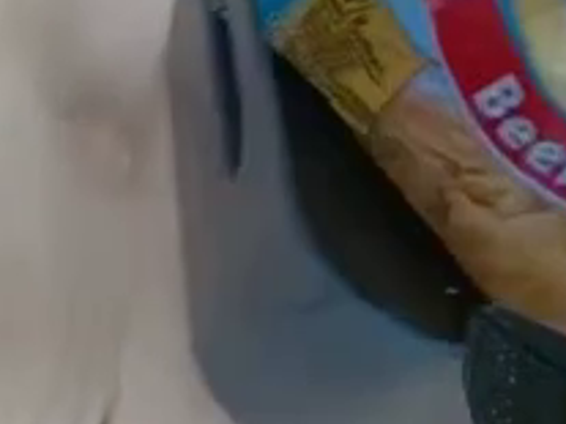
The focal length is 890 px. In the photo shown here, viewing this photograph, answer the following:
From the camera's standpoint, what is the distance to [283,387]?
7.50 inches

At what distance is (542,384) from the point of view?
0.094 m

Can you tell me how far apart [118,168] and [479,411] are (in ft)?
0.422

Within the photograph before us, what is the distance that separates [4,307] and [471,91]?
10.9cm

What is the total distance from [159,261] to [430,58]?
0.074 meters

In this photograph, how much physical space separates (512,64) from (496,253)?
4.3cm

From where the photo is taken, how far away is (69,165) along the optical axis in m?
0.210

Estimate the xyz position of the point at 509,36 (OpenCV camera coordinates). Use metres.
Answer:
(0.043, -0.034, 0.184)

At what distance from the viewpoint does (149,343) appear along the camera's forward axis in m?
0.196

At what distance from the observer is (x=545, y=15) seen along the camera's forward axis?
180mm

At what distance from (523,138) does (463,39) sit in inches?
0.91

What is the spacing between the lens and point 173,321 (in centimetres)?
20.1

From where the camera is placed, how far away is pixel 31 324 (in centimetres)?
18.9

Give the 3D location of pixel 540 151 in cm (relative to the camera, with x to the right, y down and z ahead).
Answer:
(5.0, -1.2, 19.0)

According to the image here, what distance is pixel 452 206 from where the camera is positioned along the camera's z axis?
8.12 inches

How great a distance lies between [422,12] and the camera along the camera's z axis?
0.191 m

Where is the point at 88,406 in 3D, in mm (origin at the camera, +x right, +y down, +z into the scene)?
(-41, 41, 185)

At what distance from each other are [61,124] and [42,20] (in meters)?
0.032
